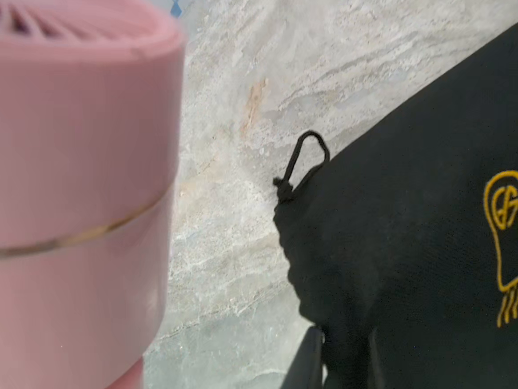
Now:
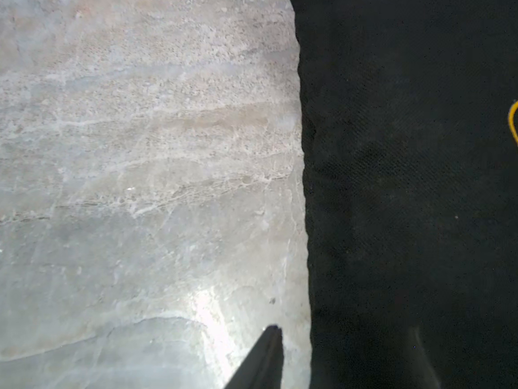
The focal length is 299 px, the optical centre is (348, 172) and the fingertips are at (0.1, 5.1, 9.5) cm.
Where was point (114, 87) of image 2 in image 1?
[210, 236]
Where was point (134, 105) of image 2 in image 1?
[222, 244]
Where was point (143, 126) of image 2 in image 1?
[229, 257]
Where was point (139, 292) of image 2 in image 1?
[250, 360]
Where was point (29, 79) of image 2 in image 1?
[169, 241]
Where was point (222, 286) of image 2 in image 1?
[289, 349]
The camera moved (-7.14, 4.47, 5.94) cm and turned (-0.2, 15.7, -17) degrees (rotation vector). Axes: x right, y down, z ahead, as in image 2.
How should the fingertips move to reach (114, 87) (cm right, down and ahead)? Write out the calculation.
Same point in image 1: (210, 236)
Lens distortion: small, but non-square pixels can throw off triangulation
Estimated depth ≈ 15.6 cm
Right of the camera ≈ -12.1 cm
Down from the camera ≈ -4.1 cm
From the fingertips = (right, down, depth) - fingertips = (-12.1, -4.1, 15.6) - (0.1, 5.1, 9.5) = (-12.2, -9.2, 6.1) cm
Between the fingers? no
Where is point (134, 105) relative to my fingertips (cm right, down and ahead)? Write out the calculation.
Same point in image 1: (222, 244)
Lens distortion: small, but non-square pixels can throw off triangulation
Estimated depth ≈ 15.3 cm
Right of the camera ≈ -10.9 cm
Down from the camera ≈ -3.2 cm
From the fingertips = (right, down, depth) - fingertips = (-10.9, -3.2, 15.3) - (0.1, 5.1, 9.5) = (-11.0, -8.3, 5.8) cm
Between the fingers? no
